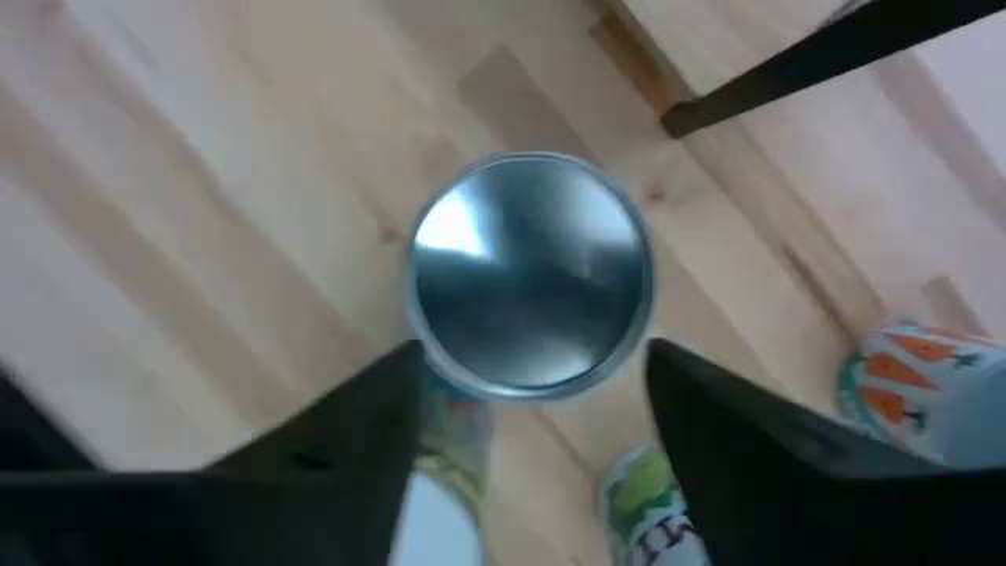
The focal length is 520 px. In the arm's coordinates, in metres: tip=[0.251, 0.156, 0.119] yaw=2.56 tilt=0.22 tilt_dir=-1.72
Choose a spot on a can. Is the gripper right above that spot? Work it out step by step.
Can: at (532, 294)
Where the gripper would land: (547, 325)
Gap right in the picture: about -0.005 m
Gap up in the picture: about 0.009 m
Picture right, in the arm's axes = (cos(yaw), sin(yaw)) = (cos(2.56), sin(2.56)) = (-0.836, 0.549)
Picture up, in the arm's axes = (-sin(yaw), cos(yaw)) = (-0.549, -0.836)
Move = gap right * picture right + gap up * picture up = -0.005 * (-0.836, 0.549) + 0.009 * (-0.549, -0.836) = (-0.001, -0.010) m
Target = tip + move = (0.251, 0.156) + (-0.001, -0.010) = (0.250, 0.146) m
Length of the move = sqrt((-0.001)^2 + (-0.010)^2) = 0.010 m
Lined up (within 0.02 m)? 0.010 < 0.02, so yes
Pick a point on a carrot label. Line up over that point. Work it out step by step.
Carrot label: at (903, 385)
Where the gripper would land: (547, 325)
Gap right in the picture: about 0.136 m
Gap up in the picture: about -0.035 m
Picture right, in the arm's axes = (cos(yaw), sin(yaw)) = (cos(2.56), sin(2.56)) = (-0.836, 0.549)
Picture up, in the arm's axes = (-sin(yaw), cos(yaw)) = (-0.549, -0.836)
Move = gap right * picture right + gap up * picture up = 0.136 * (-0.836, 0.549) + (-0.035) * (-0.549, -0.836) = (-0.094, 0.104) m
Target = tip + move = (0.251, 0.156) + (-0.094, 0.104) = (0.157, 0.260) m
Length of the move = sqrt((-0.094)^2 + 0.104^2) = 0.140 m
Lined up already (within 0.02 m)? 0.140 >= 0.02, so no
